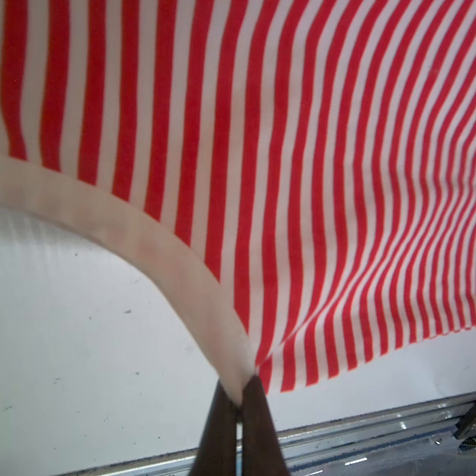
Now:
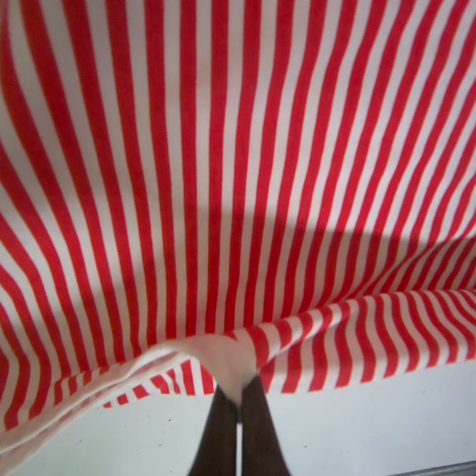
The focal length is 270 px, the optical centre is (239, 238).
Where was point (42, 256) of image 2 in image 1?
out of view
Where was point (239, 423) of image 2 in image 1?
on the gripper
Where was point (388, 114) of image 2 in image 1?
out of view
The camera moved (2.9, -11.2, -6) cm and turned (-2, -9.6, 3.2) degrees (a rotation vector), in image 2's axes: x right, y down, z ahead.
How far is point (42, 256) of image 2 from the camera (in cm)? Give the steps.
In image 1: out of view, so can't triangulate
Depth ≈ 11.2 cm
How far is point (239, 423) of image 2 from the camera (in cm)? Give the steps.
In image 1: it moves with the camera, so can't triangulate
Depth ≈ 7.5 cm
